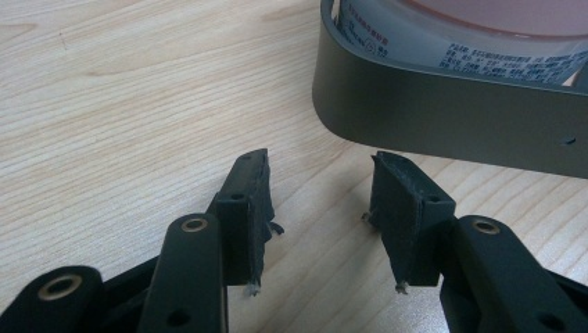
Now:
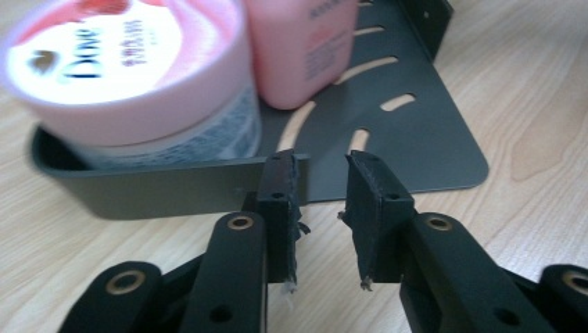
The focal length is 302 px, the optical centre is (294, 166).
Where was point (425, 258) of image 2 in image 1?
on the gripper
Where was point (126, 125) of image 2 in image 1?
out of view
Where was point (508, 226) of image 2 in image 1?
out of view
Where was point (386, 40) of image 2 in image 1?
out of view
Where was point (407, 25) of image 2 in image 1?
out of view
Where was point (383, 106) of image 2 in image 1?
out of view
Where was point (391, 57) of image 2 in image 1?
out of view
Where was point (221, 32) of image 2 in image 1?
out of view
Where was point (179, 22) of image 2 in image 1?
out of view
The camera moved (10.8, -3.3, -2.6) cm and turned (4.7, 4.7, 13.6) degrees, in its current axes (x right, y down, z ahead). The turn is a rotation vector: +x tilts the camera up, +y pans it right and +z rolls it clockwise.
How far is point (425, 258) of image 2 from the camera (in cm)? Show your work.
Same point in image 1: it moves with the camera, so can't triangulate
Estimated depth ~ 6.0 cm
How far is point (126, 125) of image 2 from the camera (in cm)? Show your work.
Same point in image 1: out of view, so can't triangulate
Estimated depth ~ 10.4 cm
